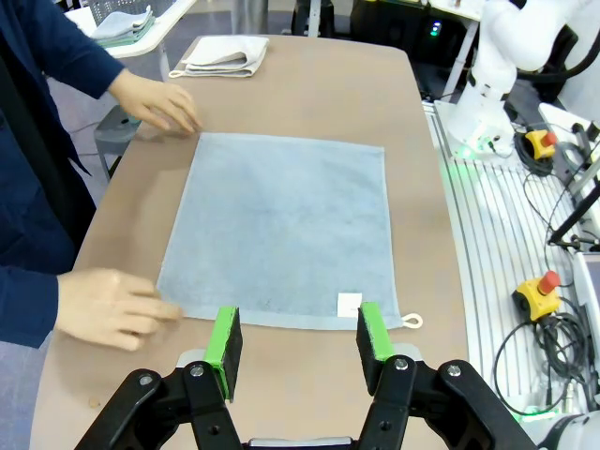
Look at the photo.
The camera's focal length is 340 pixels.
From where the picture was taken, the pale grey-blue towel at (282, 226) is about 50.9 centimetres away.
The direct distance between the cream-white towel at (220, 55) and the point at (499, 429) works out to 85.3 centimetres.
Depth comparison of the point at (258, 365) and the cream-white towel at (220, 55): the farther is the cream-white towel at (220, 55).
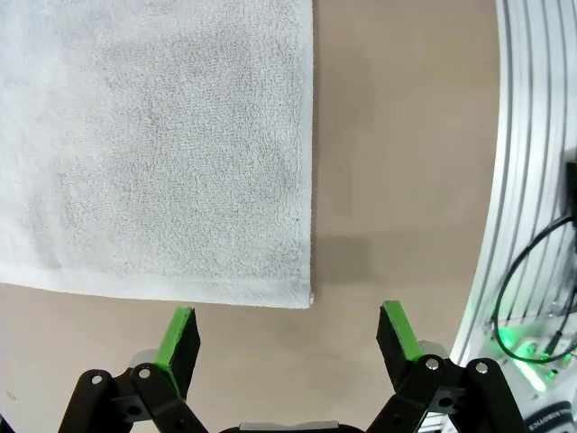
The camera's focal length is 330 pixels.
From where the picture was taken, the point at (297, 261) is about 18.1 centimetres away.
The direct distance between the tan desk at (406, 179) and the cream-white towel at (152, 143) works out to 13.5 centimetres.
